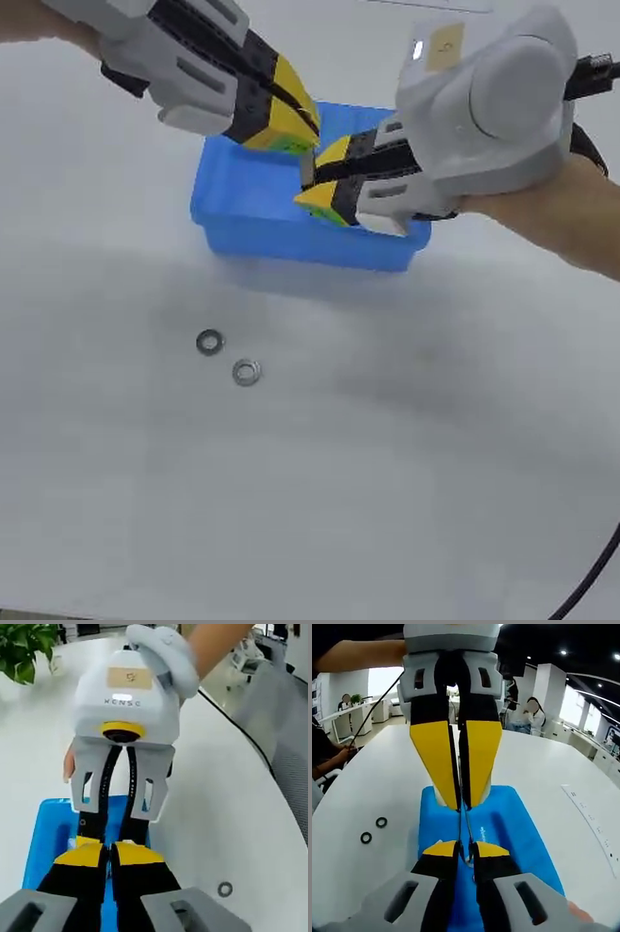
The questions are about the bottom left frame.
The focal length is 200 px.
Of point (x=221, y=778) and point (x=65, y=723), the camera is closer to point (x=221, y=778).
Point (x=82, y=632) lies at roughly 478.3 cm from the camera.
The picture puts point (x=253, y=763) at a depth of 34.5 cm.
